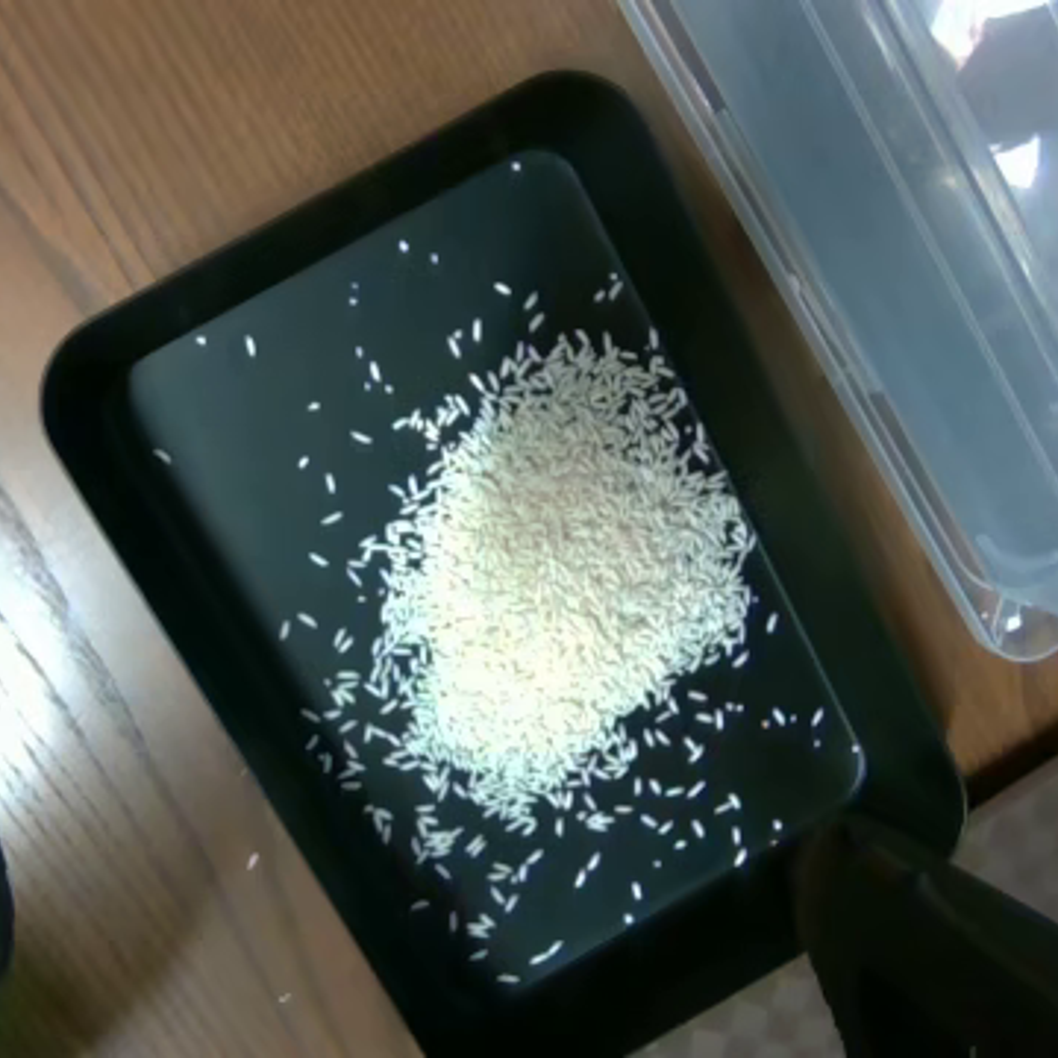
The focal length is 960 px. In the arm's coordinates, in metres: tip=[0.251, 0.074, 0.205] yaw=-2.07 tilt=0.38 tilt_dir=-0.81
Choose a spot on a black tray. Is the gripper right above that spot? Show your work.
Black tray: at (530, 195)
Going straight down, the gripper lands at: (313, 568)
Offset right in the picture: about 0.067 m
Offset up in the picture: about 0.119 m
Picture right, in the arm's axes = (cos(yaw), sin(yaw)) = (cos(-2.07), sin(-2.07)) = (-0.479, -0.878)
Picture up, in the arm's axes = (-sin(yaw), cos(yaw)) = (0.878, -0.479)
Move = offset right * picture right + offset up * picture up = 0.067 * (-0.479, -0.878) + 0.119 * (0.878, -0.479) = (0.072, -0.116) m
Goal = tip + move = (0.251, 0.074) + (0.072, -0.116) = (0.323, -0.042) m
Distance to move = sqrt(0.072^2 + (-0.116)^2) = 0.137 m
Lined up (within 0.02 m)? 0.137 >= 0.02, so no
